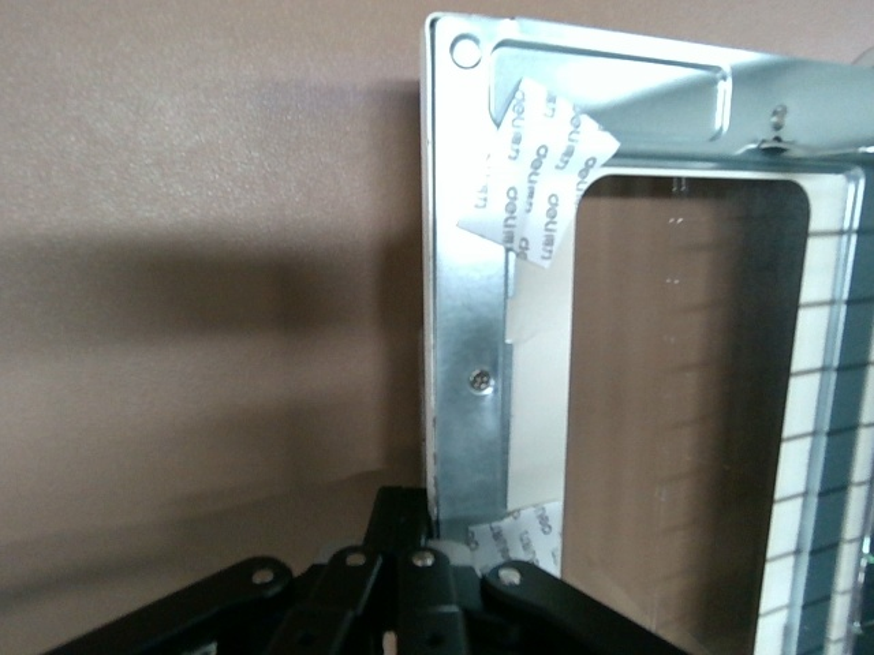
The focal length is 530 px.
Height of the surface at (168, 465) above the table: 0.000 m.
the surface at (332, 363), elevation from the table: 0.000 m.
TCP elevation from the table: 0.017 m.
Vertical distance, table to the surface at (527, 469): 0.041 m.
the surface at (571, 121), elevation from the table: 0.041 m.
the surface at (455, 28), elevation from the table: 0.038 m.
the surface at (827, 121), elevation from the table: 0.042 m.
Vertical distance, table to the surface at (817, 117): 0.041 m.
